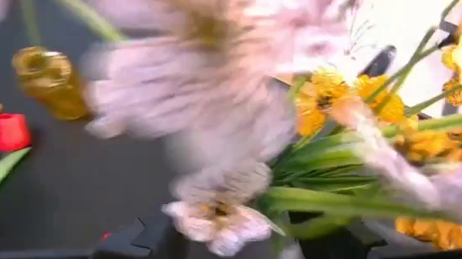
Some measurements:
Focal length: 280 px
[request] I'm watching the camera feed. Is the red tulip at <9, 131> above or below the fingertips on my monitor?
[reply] above
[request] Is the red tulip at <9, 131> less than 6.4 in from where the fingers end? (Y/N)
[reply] N
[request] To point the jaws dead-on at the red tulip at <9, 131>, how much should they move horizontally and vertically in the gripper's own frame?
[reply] 10.8 in left, then 1.8 in down
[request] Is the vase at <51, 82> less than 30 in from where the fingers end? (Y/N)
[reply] Y
